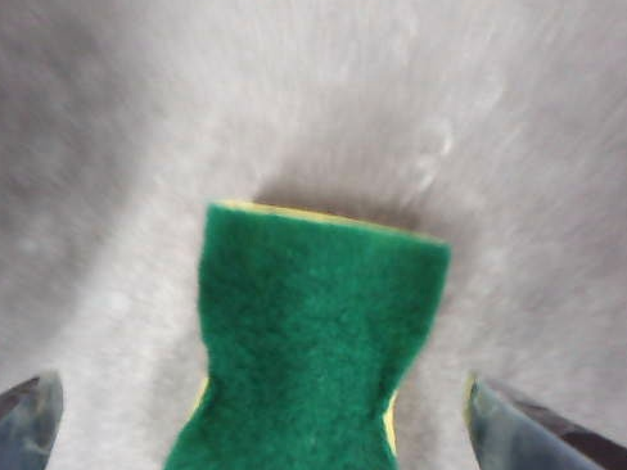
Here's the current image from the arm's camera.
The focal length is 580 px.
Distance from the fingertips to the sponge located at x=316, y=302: 1.1 in.
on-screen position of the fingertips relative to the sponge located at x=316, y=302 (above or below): Below.
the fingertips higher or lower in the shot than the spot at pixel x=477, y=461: Higher.
